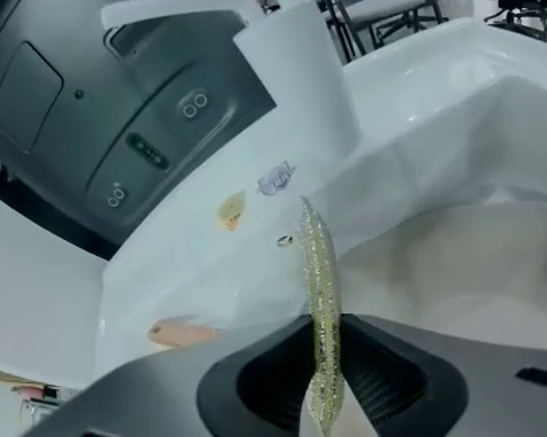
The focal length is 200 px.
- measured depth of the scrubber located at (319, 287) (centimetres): 10.1
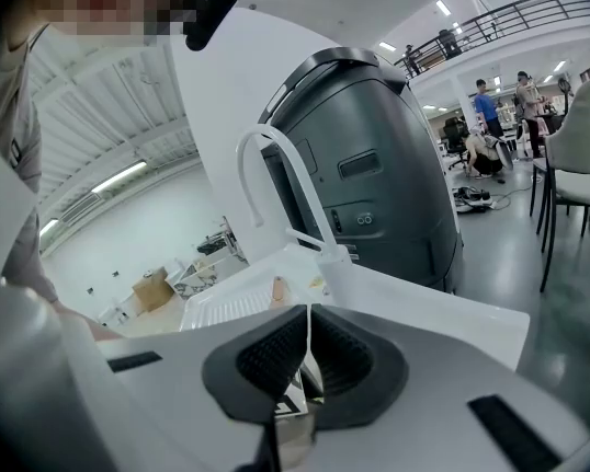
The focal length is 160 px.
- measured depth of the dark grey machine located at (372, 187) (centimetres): 40.6
